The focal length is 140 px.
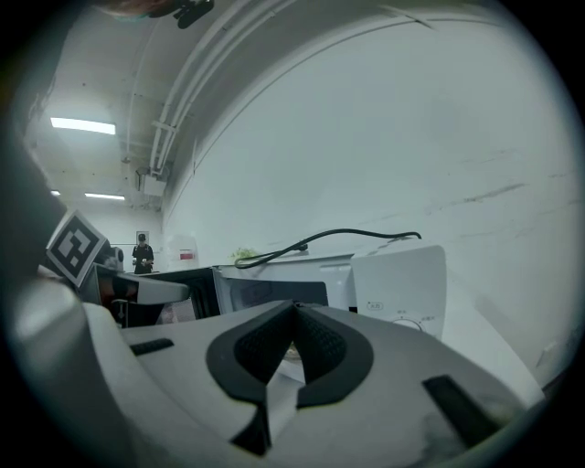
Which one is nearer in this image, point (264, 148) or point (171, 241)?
point (264, 148)

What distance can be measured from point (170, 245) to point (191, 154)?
1448mm

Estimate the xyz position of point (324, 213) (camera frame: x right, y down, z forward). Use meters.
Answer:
(0.112, -0.064, 0.492)

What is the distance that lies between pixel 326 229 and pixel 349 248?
10.3 cm

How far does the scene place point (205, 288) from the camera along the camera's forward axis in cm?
30.6

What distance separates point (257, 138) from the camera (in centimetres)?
74.5

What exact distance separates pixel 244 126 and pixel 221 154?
13.05 inches

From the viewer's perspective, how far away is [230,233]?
34.27 inches

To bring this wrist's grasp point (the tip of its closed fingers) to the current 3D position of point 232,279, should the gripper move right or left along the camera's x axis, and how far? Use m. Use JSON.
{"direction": "left", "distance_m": 0.162}

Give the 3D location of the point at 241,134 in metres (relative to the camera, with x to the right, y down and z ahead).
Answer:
(-0.374, -0.702, 0.857)

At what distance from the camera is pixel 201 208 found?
123.3 cm

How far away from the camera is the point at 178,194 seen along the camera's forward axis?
1.999 meters

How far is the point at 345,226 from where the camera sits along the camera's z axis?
44.5cm

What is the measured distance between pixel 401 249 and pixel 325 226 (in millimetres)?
384

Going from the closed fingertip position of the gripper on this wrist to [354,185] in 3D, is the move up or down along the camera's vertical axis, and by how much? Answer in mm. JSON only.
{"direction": "up", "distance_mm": 206}

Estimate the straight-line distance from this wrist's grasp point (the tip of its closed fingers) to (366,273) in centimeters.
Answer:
7.3

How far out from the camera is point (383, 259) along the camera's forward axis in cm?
10.3

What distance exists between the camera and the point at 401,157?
333 millimetres

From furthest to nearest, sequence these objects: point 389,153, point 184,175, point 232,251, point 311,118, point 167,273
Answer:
point 184,175 → point 232,251 → point 311,118 → point 389,153 → point 167,273

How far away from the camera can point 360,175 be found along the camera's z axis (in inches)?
16.30

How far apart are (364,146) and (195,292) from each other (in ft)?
2.201

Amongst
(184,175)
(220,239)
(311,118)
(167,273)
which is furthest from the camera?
(184,175)

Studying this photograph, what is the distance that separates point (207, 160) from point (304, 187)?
4.327 ft

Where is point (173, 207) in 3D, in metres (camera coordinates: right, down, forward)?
(-2.434, -0.467, 2.275)

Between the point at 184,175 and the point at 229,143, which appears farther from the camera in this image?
the point at 184,175

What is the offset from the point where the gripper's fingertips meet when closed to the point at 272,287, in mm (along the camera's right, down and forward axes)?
(-73, 171, 415)

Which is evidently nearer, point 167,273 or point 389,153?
point 167,273
